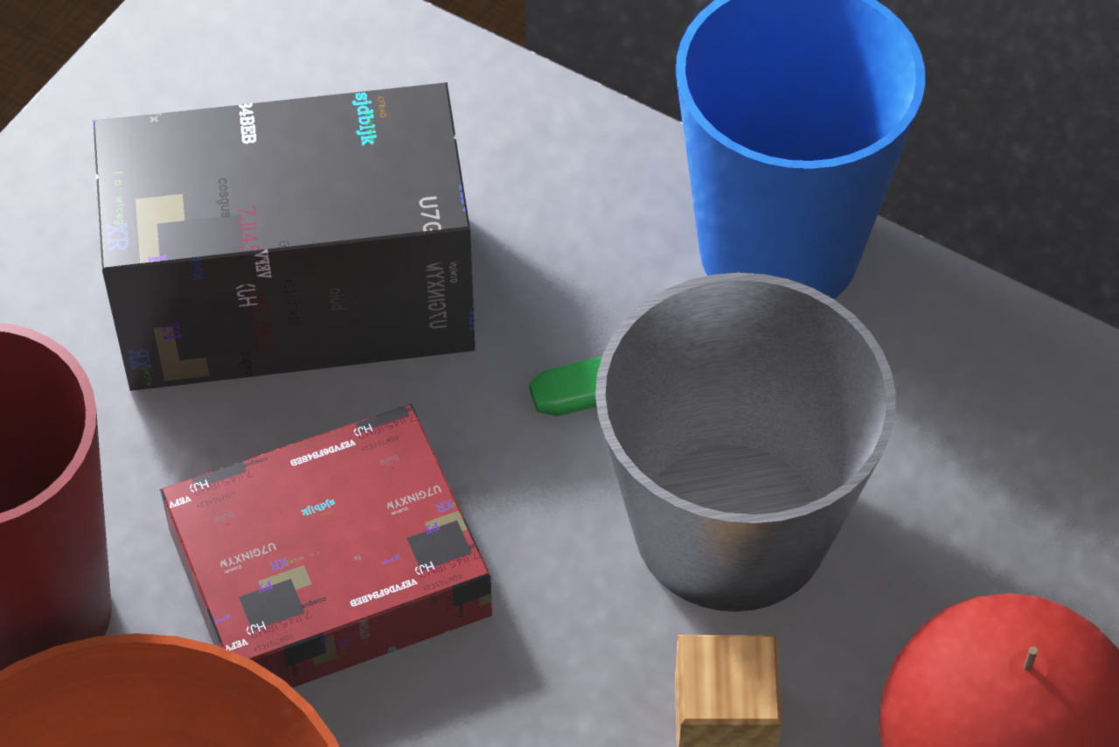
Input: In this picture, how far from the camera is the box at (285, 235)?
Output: 870 mm
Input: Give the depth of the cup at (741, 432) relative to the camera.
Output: 900 mm
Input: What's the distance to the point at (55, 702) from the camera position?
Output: 824 mm
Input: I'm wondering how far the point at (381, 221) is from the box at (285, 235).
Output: 31 mm
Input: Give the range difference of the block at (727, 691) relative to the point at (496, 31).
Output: -1438 mm
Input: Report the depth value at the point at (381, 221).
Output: 873 mm
